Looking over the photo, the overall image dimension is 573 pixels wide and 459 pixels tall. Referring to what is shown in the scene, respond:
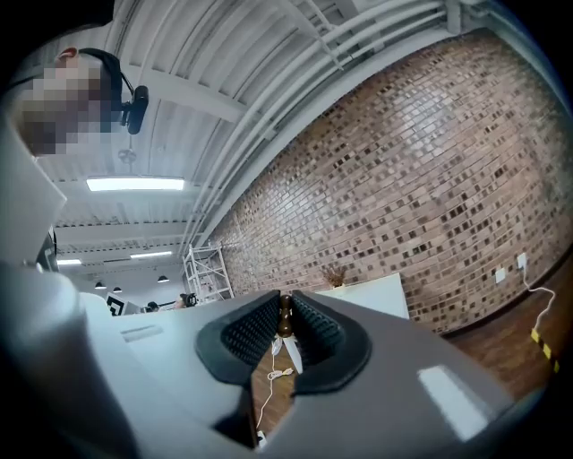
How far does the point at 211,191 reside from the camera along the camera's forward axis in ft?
6.573

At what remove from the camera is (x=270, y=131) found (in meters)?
1.499

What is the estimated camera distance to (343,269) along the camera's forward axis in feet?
3.624

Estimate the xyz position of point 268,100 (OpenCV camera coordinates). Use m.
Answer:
(-0.219, -1.437, 1.222)

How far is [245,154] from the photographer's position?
1556 mm

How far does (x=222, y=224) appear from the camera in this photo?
2600 millimetres

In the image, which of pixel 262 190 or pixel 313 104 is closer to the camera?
pixel 313 104

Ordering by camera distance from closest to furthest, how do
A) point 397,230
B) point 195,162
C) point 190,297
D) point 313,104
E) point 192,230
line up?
point 397,230, point 313,104, point 190,297, point 195,162, point 192,230

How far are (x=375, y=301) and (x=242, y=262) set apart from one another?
1.971m

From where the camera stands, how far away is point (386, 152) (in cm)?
83.5

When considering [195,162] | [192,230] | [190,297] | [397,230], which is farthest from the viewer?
[192,230]

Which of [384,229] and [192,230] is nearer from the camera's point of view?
[384,229]

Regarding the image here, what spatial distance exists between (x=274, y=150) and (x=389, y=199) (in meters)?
1.408

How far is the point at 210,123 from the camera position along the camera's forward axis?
4.391ft

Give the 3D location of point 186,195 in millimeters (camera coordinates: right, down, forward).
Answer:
(-2013, -598, 2316)

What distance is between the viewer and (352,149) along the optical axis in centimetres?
100.6

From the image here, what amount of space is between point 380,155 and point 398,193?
32.6 cm

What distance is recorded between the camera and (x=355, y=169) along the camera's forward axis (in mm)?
1006

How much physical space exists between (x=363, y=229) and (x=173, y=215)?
388.5cm

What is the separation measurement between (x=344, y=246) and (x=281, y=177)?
3.355 ft

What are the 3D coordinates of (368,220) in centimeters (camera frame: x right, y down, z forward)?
(63.5, -3.7, 96.6)

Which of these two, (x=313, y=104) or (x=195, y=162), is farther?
(x=195, y=162)

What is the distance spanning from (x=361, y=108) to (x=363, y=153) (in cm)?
46.3
